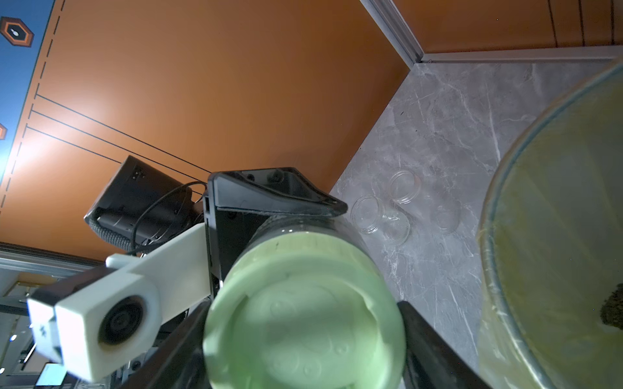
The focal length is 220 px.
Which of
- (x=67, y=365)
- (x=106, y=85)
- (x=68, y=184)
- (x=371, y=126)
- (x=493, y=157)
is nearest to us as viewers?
(x=67, y=365)

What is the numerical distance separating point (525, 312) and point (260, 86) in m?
0.625

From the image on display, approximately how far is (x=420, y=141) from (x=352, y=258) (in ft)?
1.888

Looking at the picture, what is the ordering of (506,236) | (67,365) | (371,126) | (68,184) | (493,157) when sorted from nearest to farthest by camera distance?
(67,365), (506,236), (493,157), (68,184), (371,126)

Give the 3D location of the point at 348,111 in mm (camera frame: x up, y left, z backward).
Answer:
(240, -143, -719)

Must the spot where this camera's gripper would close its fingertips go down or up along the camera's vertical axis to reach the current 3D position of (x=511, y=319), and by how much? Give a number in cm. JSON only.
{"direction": "down", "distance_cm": 2.7}

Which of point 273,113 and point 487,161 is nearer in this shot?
point 487,161

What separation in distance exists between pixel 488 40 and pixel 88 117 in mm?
945

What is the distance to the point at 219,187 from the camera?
0.449 ft

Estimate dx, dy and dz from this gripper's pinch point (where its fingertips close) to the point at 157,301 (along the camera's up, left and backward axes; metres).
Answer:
(-0.004, 0.078, -0.019)

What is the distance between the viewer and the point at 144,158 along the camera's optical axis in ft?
1.881

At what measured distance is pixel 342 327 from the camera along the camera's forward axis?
3.43 inches

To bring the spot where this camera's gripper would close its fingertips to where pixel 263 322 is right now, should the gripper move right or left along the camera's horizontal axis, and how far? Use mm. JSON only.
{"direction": "left", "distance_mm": 17}

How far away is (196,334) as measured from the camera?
0.080 metres

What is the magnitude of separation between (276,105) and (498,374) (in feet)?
2.073

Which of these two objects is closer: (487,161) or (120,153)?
(487,161)

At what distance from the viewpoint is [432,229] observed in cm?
46.4

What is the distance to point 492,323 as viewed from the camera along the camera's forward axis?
0.491ft

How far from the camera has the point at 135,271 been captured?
0.115 m

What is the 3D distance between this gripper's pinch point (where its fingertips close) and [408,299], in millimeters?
444

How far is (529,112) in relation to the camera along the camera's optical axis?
406 mm

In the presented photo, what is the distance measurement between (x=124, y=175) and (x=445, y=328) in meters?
0.507

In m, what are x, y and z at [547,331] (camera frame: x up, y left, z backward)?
(-0.091, -0.168, -0.151)

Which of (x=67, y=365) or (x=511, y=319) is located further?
(x=511, y=319)

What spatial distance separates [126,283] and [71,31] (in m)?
0.603

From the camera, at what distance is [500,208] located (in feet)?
0.547

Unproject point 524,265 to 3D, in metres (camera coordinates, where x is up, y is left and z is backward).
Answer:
(-0.057, -0.176, -0.174)
